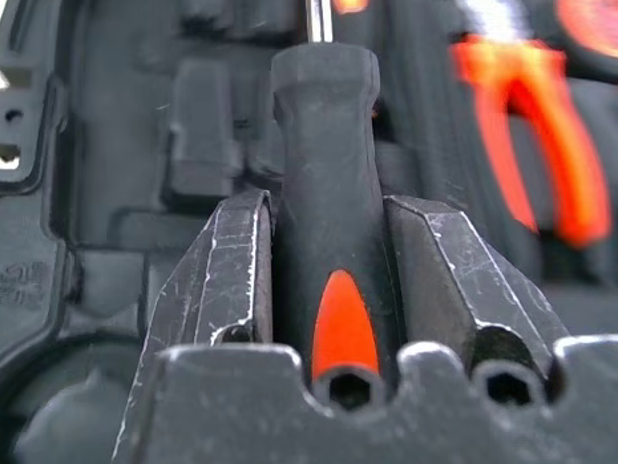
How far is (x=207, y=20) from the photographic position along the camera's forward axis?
0.180 metres

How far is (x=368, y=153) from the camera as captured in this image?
96 mm

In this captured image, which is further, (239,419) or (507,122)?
(507,122)

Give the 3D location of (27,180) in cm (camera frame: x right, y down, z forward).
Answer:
(-7.5, -1.4, 13.7)

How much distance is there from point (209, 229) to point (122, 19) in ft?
0.438

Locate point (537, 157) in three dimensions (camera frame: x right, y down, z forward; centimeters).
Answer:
(8.3, -2.7, 19.1)

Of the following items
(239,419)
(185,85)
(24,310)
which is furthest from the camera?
(185,85)

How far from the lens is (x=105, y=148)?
0.165 m

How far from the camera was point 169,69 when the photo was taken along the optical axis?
0.178 m

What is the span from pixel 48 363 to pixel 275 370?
102 mm

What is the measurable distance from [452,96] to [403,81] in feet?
0.064

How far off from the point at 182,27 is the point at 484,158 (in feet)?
0.380

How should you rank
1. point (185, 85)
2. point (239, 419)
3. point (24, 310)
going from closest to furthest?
1. point (239, 419)
2. point (24, 310)
3. point (185, 85)

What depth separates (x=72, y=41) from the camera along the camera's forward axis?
0.549ft

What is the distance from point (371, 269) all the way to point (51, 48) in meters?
0.128

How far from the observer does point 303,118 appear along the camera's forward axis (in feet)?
0.316

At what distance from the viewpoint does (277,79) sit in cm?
10.2

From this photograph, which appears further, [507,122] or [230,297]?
[507,122]

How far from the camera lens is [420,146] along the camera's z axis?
17.1 cm

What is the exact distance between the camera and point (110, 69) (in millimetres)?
174

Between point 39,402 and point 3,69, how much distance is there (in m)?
0.092

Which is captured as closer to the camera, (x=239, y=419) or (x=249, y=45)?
(x=239, y=419)

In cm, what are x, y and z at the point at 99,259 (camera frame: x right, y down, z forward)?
(-5.8, 0.8, 14.4)
